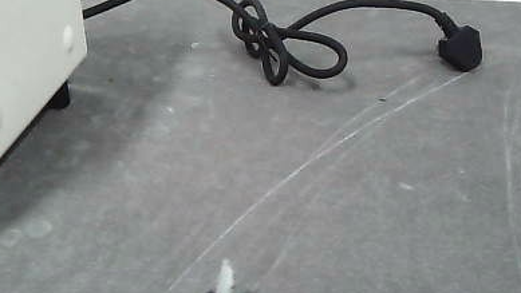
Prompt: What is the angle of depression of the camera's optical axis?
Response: 31 degrees

